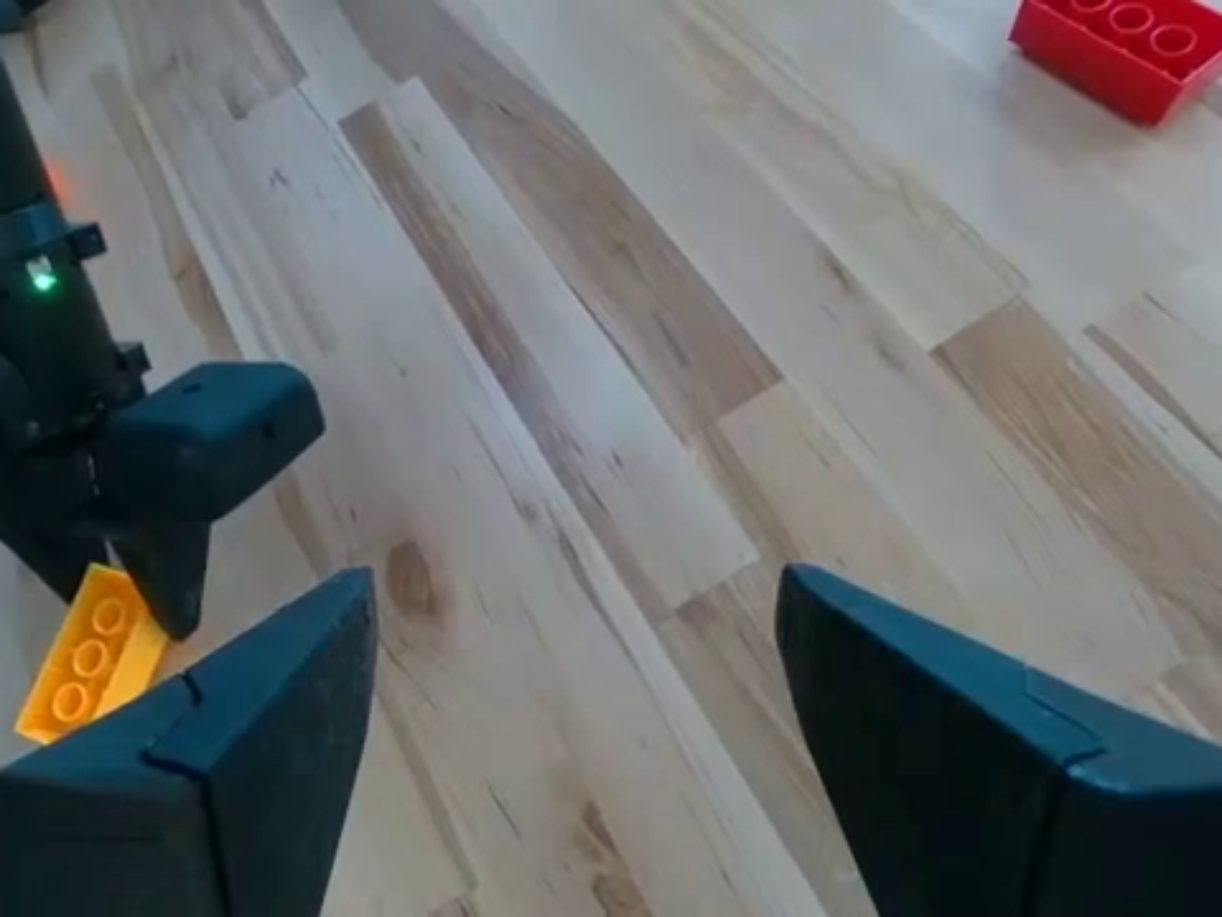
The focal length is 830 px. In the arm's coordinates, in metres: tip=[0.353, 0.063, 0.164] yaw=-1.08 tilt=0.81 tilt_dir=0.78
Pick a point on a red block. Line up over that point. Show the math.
Red block: at (1139, 52)
Where the gripper would land: (694, 730)
Gap right in the image ≈ 0.173 m
Gap up in the image ≈ 0.218 m
Image right, in the arm's axes = (cos(yaw), sin(yaw)) = (cos(-1.08), sin(-1.08)) = (0.471, -0.882)
Image up, in the arm's axes = (-sin(yaw), cos(yaw)) = (0.882, 0.471)
Move = gap right · image right + gap up · image up = 0.173 · (0.471, -0.882) + 0.218 · (0.882, 0.471) = (0.274, -0.050) m
Target = tip + move = (0.353, 0.063) + (0.274, -0.050) = (0.627, 0.013) m
Length of the move = √(0.274² + (-0.050)²) = 0.279 m
Already lined up (within 0.02 m)? 0.279 ≥ 0.02, so no
